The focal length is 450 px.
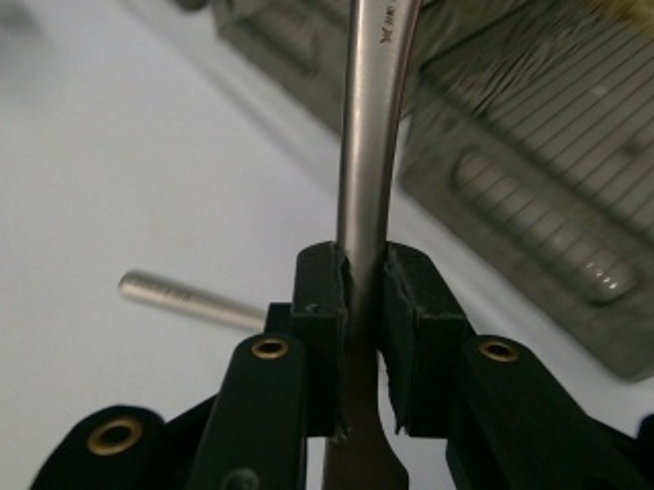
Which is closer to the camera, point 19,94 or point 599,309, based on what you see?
point 599,309

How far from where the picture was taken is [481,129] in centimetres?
17.6

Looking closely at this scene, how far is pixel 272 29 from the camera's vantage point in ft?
0.82

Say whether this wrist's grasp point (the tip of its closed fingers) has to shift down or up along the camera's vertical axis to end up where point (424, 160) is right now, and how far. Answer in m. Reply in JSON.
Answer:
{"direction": "up", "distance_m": 0.047}

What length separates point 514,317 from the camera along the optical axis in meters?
0.21

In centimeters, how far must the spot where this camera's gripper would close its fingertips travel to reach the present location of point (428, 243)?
12.9

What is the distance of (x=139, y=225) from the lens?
0.769 feet

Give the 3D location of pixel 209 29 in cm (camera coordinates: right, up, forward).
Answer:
(-8.5, 15.6, 31.8)

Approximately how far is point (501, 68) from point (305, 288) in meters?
0.22

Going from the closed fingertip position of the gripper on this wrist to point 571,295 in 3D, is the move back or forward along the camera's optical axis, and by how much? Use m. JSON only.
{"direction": "forward", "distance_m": 0.077}

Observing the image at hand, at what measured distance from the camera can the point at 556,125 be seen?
0.27m

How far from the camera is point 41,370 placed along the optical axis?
0.640ft

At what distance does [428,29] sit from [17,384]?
0.26 m

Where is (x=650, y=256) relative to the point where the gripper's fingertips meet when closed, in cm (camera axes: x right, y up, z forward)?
(10.2, 0.3, 3.8)

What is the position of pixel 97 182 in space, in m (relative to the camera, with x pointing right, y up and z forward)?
(-0.131, 0.036, 0.248)

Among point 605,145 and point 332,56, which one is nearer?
point 332,56

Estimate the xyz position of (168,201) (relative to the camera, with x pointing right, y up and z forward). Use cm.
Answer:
(-8.7, 2.4, 24.3)

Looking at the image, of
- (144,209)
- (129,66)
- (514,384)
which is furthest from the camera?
(129,66)

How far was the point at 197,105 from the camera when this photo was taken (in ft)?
0.92

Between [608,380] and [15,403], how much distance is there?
260 millimetres

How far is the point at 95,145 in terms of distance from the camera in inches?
10.30

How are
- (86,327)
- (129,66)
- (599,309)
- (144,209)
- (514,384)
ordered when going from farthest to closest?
(129,66), (144,209), (86,327), (599,309), (514,384)

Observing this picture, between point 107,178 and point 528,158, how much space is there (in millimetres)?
217

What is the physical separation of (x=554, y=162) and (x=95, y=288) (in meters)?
0.26

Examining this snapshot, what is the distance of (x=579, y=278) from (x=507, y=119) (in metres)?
0.13

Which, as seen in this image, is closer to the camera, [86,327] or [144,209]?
[86,327]

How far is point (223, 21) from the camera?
0.958 ft
